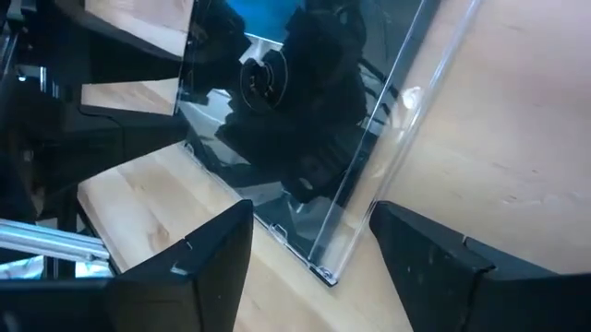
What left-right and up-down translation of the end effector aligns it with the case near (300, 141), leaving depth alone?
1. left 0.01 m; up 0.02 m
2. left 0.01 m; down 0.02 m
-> 1
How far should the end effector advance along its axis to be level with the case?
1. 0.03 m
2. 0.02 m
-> 2
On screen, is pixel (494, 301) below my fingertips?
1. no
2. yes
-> 2
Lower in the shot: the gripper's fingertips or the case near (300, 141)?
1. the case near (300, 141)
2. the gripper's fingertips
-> 2
